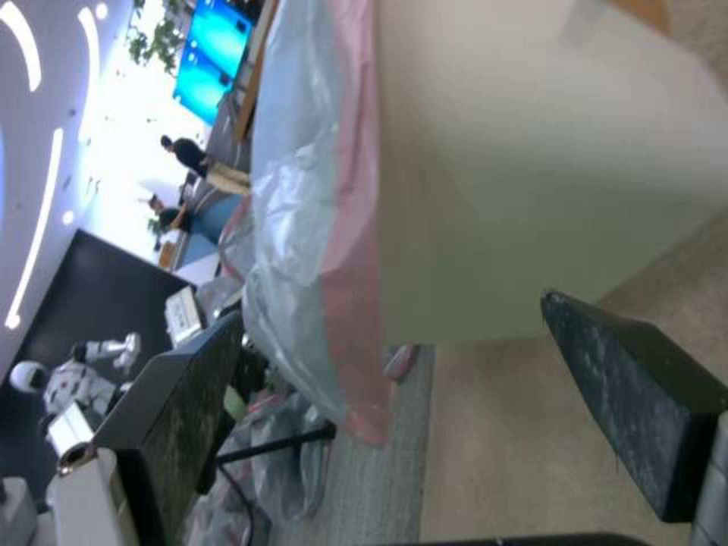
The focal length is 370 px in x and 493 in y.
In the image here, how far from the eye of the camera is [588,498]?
39.6cm

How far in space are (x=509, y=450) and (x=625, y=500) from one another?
0.145 m

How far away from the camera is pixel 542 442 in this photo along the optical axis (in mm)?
460

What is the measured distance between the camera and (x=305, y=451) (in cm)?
93.8

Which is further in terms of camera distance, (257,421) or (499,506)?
(257,421)

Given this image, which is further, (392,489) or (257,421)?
(257,421)

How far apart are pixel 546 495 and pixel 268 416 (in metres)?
0.711

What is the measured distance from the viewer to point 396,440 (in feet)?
2.379

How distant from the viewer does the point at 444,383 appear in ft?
2.140

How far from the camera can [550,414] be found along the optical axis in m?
0.462

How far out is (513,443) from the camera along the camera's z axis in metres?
0.495

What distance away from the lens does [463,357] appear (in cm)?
62.8

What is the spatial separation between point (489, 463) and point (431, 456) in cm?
12.8

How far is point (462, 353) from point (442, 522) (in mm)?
202

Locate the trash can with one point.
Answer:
(531, 174)

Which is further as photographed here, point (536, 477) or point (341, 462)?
point (341, 462)

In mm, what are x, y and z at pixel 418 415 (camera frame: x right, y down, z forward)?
(96, 197, 688)

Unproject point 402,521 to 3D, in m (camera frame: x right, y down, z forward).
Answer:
(0.062, 0.322, 0.641)
